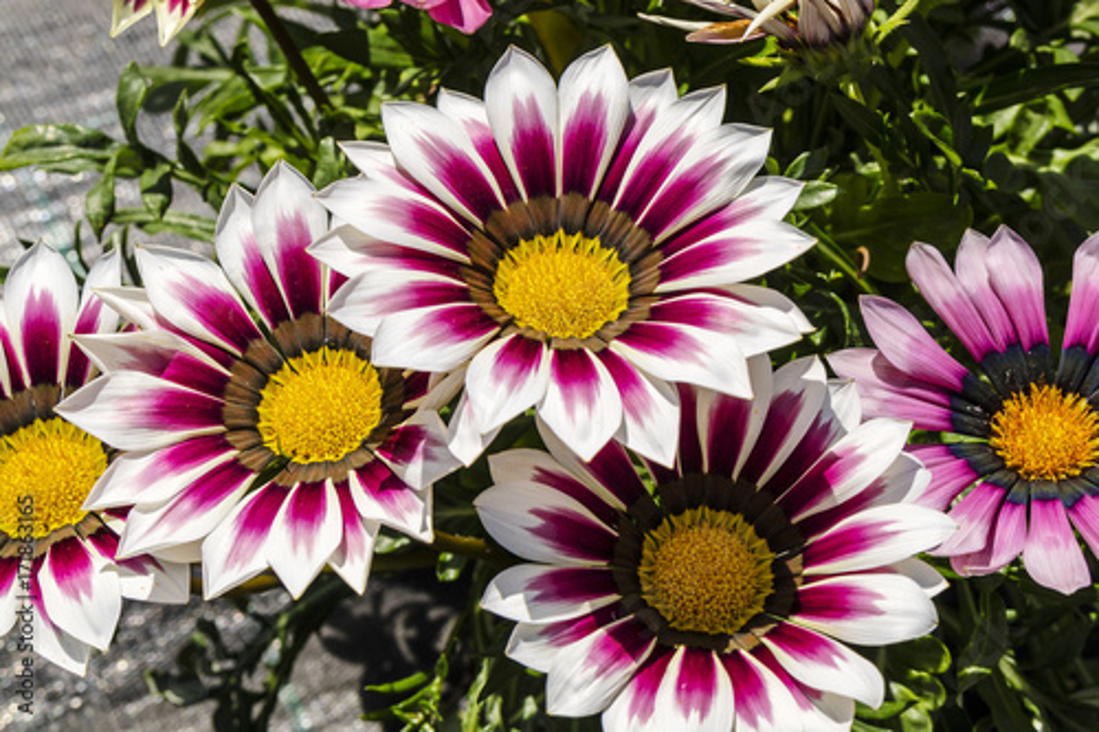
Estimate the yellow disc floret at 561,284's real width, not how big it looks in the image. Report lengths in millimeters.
22
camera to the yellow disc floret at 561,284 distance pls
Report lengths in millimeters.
319
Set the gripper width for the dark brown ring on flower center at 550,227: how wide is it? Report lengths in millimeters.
33
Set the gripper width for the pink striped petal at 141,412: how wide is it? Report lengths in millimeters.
12
